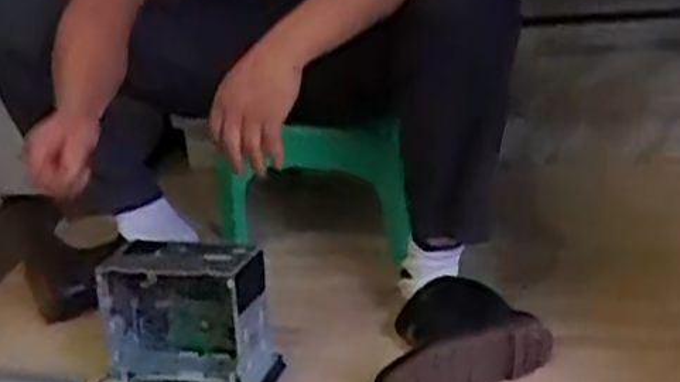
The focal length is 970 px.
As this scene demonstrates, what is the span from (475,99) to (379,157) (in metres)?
0.23

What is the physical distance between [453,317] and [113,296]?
14.87 inches

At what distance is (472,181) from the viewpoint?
1.17m

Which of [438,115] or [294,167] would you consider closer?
[438,115]

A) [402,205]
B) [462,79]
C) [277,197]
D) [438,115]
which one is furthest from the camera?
[277,197]

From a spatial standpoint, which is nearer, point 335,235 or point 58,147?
point 58,147

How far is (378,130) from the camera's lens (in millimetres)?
1129

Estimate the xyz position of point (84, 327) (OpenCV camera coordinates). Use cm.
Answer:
(-33.7, 18.0, 129.0)

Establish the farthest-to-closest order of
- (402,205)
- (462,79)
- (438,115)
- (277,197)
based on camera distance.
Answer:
(277,197), (402,205), (438,115), (462,79)

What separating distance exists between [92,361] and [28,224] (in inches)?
11.64

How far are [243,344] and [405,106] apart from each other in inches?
12.48

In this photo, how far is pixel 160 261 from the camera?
3.499ft

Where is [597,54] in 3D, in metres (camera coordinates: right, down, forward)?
(0.362, -0.192, 1.363)

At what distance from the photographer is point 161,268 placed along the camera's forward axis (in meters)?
1.07

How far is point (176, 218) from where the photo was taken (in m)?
1.28

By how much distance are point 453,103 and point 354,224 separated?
33.7 cm

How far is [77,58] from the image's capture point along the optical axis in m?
1.01

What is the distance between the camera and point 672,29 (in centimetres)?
121.5

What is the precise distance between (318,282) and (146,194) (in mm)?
254

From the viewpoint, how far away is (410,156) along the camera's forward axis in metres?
1.15

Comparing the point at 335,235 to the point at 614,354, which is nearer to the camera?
the point at 614,354

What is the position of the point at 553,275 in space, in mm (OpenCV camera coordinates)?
(277, 109, 1249)

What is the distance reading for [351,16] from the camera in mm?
922
